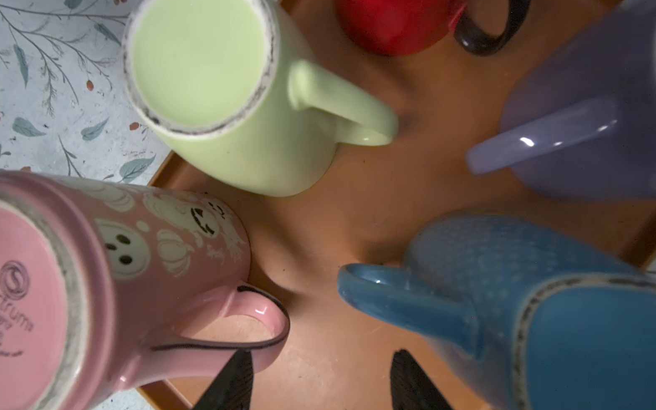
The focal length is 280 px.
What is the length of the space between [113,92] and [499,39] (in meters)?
0.266

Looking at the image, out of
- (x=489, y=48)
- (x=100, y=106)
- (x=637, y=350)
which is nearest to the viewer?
(x=637, y=350)

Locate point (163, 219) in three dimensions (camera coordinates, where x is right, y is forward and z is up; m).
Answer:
(-0.072, 0.122, -0.006)

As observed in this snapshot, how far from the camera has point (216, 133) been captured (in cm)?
9.3

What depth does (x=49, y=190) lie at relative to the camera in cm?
8.9

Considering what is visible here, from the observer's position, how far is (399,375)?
0.079m

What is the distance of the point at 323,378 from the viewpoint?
19.0cm

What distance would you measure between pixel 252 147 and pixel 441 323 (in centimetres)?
9.1

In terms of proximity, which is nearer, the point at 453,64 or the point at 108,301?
the point at 108,301

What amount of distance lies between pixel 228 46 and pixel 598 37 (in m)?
0.151

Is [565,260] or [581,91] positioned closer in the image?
[565,260]

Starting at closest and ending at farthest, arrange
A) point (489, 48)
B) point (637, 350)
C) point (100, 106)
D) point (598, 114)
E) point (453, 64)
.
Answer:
point (637, 350), point (598, 114), point (489, 48), point (453, 64), point (100, 106)

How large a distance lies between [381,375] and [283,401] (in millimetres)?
70

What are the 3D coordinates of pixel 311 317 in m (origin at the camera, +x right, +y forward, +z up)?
(-0.012, 0.191, -0.071)

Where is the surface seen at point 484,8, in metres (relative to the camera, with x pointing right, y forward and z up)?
(0.101, 0.184, 0.120)

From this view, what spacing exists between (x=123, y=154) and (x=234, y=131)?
17.3cm

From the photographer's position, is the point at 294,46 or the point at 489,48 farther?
the point at 489,48

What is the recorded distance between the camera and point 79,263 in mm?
84

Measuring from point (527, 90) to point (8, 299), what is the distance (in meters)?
0.245

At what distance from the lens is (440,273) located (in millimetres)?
123

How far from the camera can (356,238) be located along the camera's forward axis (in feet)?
0.622

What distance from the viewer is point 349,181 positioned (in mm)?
191

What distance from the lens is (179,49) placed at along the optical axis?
97 mm
